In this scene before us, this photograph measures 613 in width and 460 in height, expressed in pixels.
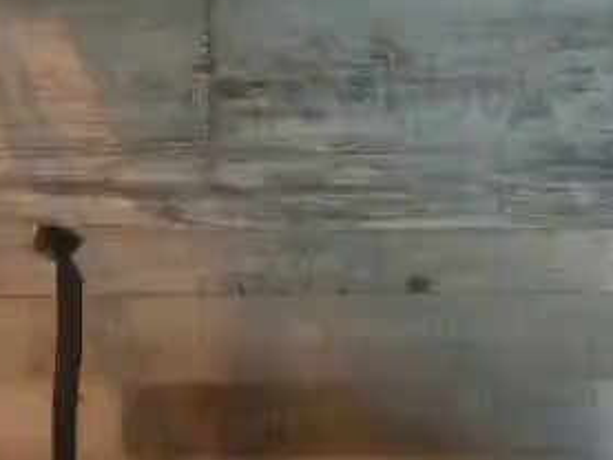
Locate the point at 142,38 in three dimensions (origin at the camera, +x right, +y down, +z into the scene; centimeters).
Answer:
(-12.2, -14.2, 100.8)

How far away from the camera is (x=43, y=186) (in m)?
1.002

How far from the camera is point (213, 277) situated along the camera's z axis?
3.254ft

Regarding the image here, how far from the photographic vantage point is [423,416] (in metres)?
0.976

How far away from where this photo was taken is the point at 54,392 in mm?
990

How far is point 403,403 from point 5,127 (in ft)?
1.185

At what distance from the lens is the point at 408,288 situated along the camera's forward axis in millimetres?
986

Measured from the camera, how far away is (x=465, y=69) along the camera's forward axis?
0.998 m

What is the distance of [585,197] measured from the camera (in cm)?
98.6

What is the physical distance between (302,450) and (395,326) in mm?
115

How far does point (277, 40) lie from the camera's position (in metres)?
1.004

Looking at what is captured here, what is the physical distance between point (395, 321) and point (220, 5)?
0.269 meters

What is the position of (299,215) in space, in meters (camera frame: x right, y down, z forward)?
(-0.005, -0.011, 0.993)

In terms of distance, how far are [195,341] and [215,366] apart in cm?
2.3

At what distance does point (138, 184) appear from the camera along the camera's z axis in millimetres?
999

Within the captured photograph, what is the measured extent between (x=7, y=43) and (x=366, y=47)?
267mm

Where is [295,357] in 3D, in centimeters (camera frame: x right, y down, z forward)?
(-0.8, 9.4, 98.4)

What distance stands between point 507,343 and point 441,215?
0.351 feet
